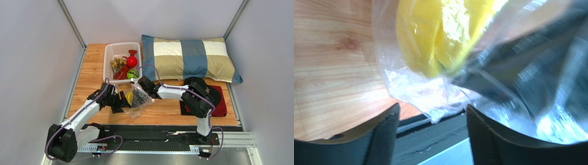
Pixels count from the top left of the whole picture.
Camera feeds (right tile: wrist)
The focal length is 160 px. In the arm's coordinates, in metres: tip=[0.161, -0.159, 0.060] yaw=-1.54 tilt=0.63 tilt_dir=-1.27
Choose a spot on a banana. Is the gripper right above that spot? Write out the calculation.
Banana: at (439, 29)
Going straight down, the gripper lands at: (409, 80)
Gap right in the picture ≈ 0.008 m
Gap up in the picture ≈ 0.071 m
Picture right, in the arm's axes = (cos(yaw), sin(yaw)) = (cos(-1.54), sin(-1.54)) = (0.031, -1.000)
Picture up, in the arm's axes = (-sin(yaw), cos(yaw)) = (1.000, 0.031)
Move = gap right × picture right + gap up × picture up = 0.008 × (0.031, -1.000) + 0.071 × (1.000, 0.031) = (0.071, -0.006) m
New position = tip + move = (0.161, -0.159) + (0.071, -0.006) = (0.232, -0.165) m
Distance to move = √(0.071² + (-0.006)²) = 0.071 m
Lined up (within 0.02 m)? 0.071 ≥ 0.02, so no
